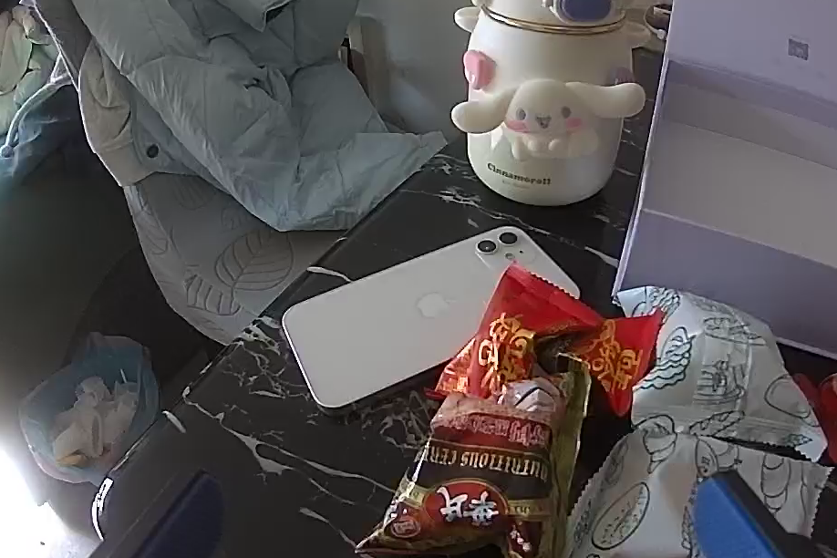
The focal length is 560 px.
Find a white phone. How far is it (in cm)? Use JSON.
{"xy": [359, 338], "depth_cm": 27.1}
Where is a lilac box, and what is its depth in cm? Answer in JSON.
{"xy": [790, 198], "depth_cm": 36.3}
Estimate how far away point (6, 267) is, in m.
0.678
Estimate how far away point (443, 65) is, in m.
0.897
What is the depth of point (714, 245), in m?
0.251
